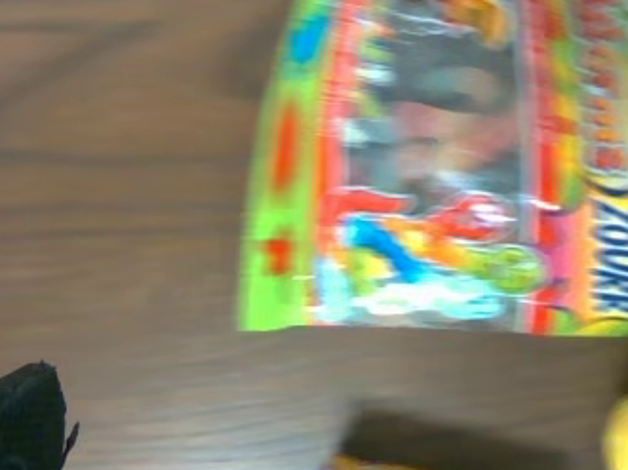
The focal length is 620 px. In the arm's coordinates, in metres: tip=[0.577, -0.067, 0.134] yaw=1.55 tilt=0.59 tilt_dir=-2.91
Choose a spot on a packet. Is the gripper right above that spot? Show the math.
Packet: at (503, 120)
Going straight down, the gripper lands at: (417, 333)
Gap right in the picture ≈ 0.031 m
Gap up in the picture ≈ 0.074 m
Picture right, in the arm's axes = (cos(yaw), sin(yaw)) = (cos(1.55), sin(1.55)) = (0.021, 1.000)
Picture up, in the arm's axes = (-sin(yaw), cos(yaw)) = (-1.000, 0.021)
Move = gap right · picture right + gap up · picture up = 0.031 · (0.021, 1.000) + 0.074 · (-1.000, 0.021) = (-0.073, 0.033) m
Target = tip + move = (0.577, -0.067) + (-0.073, 0.033) = (0.504, -0.034) m
Length of the move = √((-0.073)² + 0.033²) = 0.080 m
Lined up (within 0.02 m)? 0.080 ≥ 0.02, so no
